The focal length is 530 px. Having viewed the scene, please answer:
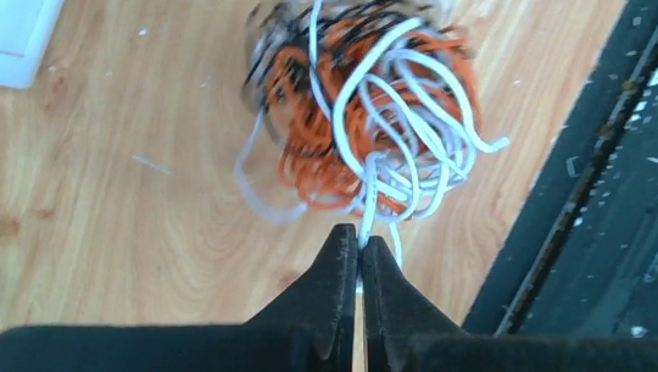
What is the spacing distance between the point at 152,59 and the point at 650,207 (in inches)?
12.16

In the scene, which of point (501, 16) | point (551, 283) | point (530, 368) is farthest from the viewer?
point (551, 283)

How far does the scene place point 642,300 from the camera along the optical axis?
33.6cm

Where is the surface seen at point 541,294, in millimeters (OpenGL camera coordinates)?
(139, -71, -336)

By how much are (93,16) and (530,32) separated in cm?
23.3

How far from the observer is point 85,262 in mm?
313

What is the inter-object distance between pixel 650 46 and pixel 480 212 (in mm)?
140

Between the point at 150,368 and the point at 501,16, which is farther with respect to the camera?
the point at 501,16

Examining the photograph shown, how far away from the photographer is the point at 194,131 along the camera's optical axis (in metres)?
0.293

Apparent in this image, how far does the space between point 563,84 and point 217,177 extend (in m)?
0.205

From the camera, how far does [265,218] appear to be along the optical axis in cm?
31.1

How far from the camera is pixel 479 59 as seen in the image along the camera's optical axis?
0.288m

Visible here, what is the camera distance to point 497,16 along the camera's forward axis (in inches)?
11.09

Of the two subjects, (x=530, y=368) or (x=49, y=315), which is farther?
(x=49, y=315)

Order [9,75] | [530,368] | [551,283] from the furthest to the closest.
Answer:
[551,283], [9,75], [530,368]

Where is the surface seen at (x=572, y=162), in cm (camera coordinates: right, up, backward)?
(15.1, 1.4, -31.6)

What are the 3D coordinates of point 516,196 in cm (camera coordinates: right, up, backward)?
(11.4, -0.7, -31.4)

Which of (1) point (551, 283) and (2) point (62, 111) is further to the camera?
(1) point (551, 283)

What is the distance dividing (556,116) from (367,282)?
0.240 meters

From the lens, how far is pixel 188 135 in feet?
0.964

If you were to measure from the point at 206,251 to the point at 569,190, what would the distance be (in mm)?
226

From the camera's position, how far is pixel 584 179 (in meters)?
0.321

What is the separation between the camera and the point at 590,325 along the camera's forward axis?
34.1 cm
